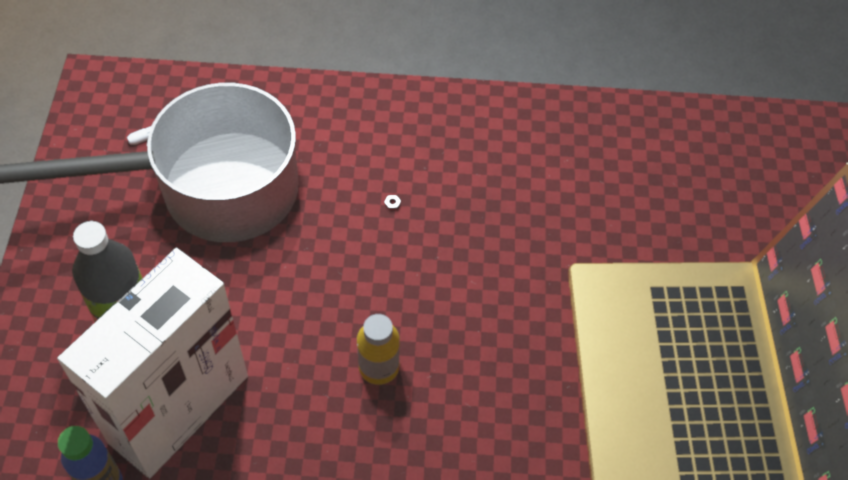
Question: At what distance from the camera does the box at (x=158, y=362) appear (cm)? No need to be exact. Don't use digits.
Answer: One hundred centimetres

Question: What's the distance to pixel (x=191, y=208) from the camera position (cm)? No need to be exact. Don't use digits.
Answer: One hundred twenty-four centimetres

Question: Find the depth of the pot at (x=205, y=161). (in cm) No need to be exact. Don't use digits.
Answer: One hundred thirty-five centimetres

